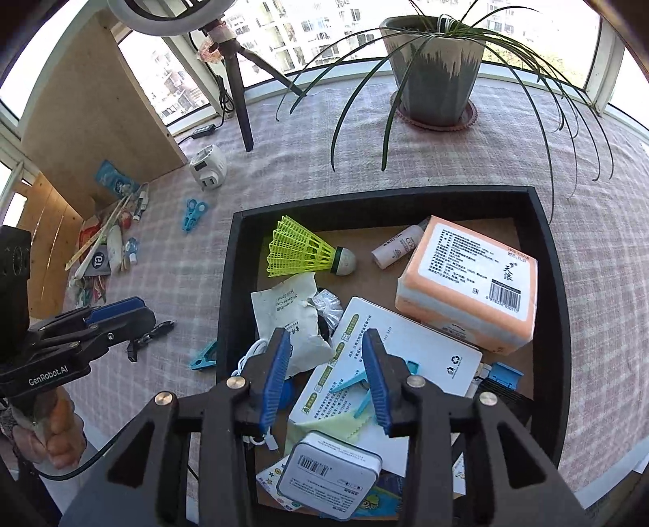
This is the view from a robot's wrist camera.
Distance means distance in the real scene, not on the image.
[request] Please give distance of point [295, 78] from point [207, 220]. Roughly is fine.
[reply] about 27 cm
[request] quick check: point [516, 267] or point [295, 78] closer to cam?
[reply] point [516, 267]
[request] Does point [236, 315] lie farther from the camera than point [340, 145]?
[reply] no
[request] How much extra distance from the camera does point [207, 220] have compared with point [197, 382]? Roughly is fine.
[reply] about 7 cm
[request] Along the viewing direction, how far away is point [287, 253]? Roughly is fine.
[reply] about 21 cm
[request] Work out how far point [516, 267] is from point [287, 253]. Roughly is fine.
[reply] about 19 cm
